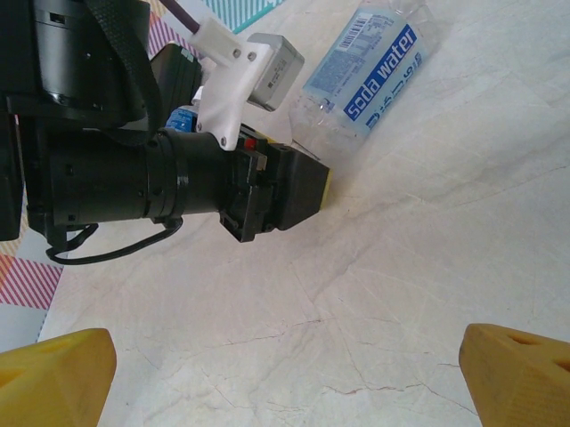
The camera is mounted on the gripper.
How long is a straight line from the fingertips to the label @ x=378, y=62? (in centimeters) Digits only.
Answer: 22.9
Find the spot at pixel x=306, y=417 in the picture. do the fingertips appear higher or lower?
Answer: higher
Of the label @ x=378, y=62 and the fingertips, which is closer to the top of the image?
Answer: the label @ x=378, y=62
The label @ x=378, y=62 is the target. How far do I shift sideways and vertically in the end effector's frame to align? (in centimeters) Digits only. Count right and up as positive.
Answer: 6.9, 6.0
